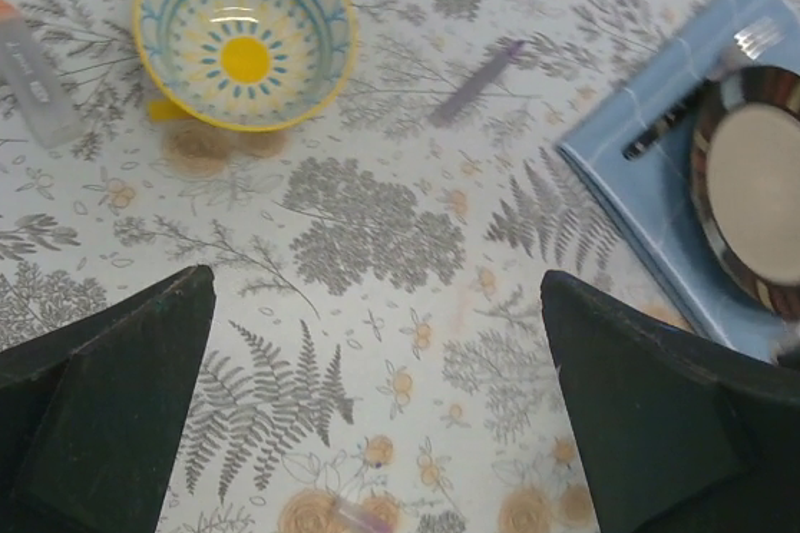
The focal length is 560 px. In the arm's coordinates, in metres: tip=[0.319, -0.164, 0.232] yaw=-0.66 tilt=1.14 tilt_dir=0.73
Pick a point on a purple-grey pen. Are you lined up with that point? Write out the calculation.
Purple-grey pen: pixel (493, 68)
Where the gripper would land if it went straight down: (252, 318)
Offset right in the picture ≈ 0.167 m
Offset up in the picture ≈ 0.189 m
Picture right, in the arm's axes = (cos(yaw), sin(yaw)) = (cos(-0.66), sin(-0.66)) = (0.790, -0.613)
Picture up, in the arm's axes = (-sin(yaw), cos(yaw)) = (0.613, 0.790)
Move = offset right × picture right + offset up × picture up = 0.167 × (0.790, -0.613) + 0.189 × (0.613, 0.790) = (0.248, 0.047) m
Goal = tip + move = (0.319, -0.164) + (0.248, 0.047) = (0.567, -0.117) m
Length of the move = √(0.248² + 0.047²) = 0.252 m
Lined up (within 0.02 m)? 0.252 ≥ 0.02, so no
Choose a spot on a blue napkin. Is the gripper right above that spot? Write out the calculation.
Blue napkin: pixel (643, 192)
Where the gripper would land if it went straight down: (252, 318)
Offset right in the picture ≈ 0.300 m
Offset up in the picture ≈ 0.105 m
Picture right, in the arm's axes = (cos(yaw), sin(yaw)) = (cos(-0.66), sin(-0.66)) = (0.790, -0.613)
Picture up, in the arm's axes = (-sin(yaw), cos(yaw)) = (0.613, 0.790)
Move = offset right × picture right + offset up × picture up = 0.300 × (0.790, -0.613) + 0.105 × (0.613, 0.790) = (0.301, -0.101) m
Goal = tip + move = (0.319, -0.164) + (0.301, -0.101) = (0.620, -0.265) m
Length of the move = √(0.301² + (-0.101)²) = 0.317 m
Lined up (within 0.02 m)? 0.317 ≥ 0.02, so no
